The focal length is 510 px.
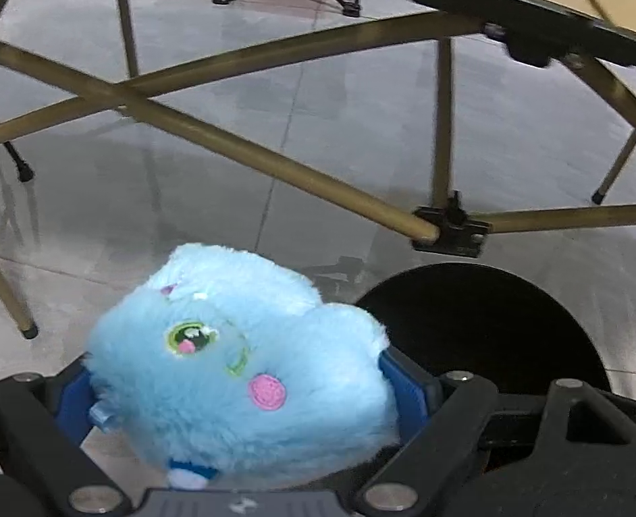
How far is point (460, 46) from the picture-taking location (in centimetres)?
106.6

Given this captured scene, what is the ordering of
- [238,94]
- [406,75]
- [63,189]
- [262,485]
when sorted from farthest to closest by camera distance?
[406,75], [238,94], [63,189], [262,485]

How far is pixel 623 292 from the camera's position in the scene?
2.333 feet

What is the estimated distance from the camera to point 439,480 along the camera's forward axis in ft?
0.227

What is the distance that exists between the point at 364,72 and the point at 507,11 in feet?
2.839

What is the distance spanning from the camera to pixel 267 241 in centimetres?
69.1

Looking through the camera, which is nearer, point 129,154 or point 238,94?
point 129,154

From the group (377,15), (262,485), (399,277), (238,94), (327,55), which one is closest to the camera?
(262,485)

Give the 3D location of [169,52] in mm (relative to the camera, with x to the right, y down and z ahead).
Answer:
(-296, -421, 935)

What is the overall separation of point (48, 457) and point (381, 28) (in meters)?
0.219

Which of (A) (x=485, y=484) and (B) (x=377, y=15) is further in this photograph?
(B) (x=377, y=15)

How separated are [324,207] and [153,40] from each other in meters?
0.571

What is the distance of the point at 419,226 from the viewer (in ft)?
1.023

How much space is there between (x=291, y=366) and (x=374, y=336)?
2.9 centimetres

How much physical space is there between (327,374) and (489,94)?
99.0cm

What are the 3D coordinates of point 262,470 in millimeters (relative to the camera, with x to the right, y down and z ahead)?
(-12, 49, 109)

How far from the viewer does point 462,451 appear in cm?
7.7

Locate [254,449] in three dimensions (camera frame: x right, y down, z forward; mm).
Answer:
(-13, 43, 106)

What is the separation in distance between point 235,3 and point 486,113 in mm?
632

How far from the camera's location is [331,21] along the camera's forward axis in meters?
1.063

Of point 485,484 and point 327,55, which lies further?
point 327,55

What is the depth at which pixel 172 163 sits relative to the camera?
2.474 ft

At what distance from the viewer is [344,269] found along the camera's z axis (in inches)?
26.67
